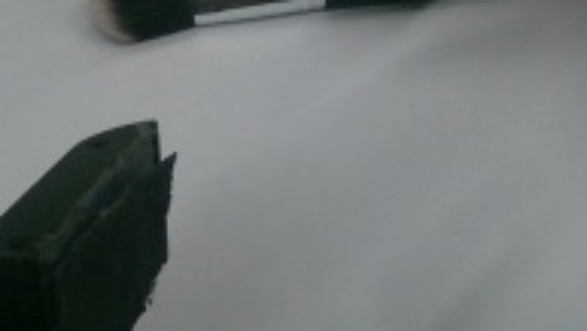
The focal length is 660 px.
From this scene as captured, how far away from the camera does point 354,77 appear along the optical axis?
21.8 cm

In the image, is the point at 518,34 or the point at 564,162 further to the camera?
the point at 518,34

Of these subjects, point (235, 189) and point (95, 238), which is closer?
point (95, 238)

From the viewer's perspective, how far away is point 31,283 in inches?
2.71

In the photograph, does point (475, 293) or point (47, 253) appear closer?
point (47, 253)

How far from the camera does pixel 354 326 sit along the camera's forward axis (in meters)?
0.171

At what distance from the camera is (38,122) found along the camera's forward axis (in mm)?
207

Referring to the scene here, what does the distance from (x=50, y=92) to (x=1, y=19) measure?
4.1 cm

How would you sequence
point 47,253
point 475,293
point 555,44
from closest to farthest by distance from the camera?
point 47,253 < point 475,293 < point 555,44

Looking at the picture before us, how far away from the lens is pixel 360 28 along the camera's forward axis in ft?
0.758

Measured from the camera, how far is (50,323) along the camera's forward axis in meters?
0.070

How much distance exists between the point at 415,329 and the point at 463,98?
0.081m

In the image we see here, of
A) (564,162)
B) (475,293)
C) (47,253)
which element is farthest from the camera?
(564,162)

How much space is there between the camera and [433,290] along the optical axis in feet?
0.578

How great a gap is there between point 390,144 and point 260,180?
4.2 centimetres

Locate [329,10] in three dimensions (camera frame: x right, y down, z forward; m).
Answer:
(0.013, -0.056, 0.236)

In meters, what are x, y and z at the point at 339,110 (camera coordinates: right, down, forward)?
(0.015, -0.018, 0.210)

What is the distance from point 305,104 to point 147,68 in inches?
2.13

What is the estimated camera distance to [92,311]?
0.077 meters

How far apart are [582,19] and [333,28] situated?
93 millimetres

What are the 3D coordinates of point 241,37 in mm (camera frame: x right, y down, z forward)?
(-17, -44, 228)

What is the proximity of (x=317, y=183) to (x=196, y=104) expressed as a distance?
48 millimetres

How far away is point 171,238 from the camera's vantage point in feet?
0.606
